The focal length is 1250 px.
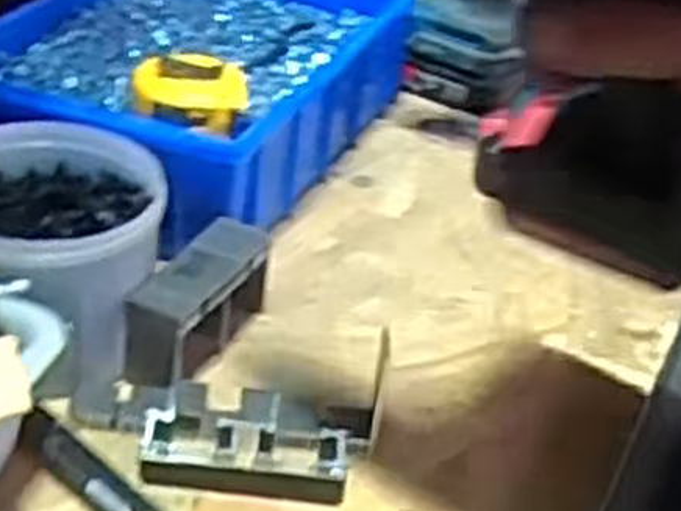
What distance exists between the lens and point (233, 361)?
0.617 m

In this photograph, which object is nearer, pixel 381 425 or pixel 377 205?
pixel 381 425

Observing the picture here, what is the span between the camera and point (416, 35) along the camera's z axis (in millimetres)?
899

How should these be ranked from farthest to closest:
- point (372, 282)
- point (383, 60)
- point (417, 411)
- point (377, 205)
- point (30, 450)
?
point (383, 60) → point (377, 205) → point (372, 282) → point (417, 411) → point (30, 450)

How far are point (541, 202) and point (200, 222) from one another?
8.63 inches

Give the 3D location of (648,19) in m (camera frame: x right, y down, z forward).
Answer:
(0.094, -0.073, 0.395)

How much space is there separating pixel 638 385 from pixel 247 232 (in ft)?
0.695

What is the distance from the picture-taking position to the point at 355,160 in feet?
2.733

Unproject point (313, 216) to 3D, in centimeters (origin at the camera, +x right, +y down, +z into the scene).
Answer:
(-1.7, -2.4, 76.6)

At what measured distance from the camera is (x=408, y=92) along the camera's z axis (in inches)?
36.54

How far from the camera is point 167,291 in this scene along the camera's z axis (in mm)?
586

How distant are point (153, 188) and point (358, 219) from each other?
0.193 m

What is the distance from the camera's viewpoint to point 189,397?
566 millimetres

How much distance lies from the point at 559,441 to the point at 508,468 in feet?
0.117

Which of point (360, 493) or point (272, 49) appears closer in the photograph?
point (360, 493)

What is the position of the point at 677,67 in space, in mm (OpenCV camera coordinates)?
(103, -58, 395)

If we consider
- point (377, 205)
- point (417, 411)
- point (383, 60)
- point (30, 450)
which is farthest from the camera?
point (383, 60)

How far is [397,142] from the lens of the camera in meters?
0.859

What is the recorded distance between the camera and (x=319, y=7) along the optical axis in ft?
2.910

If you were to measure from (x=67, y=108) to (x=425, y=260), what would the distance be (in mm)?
223

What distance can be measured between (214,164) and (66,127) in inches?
3.12

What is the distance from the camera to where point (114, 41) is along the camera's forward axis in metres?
0.807

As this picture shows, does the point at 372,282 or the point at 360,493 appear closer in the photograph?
the point at 360,493
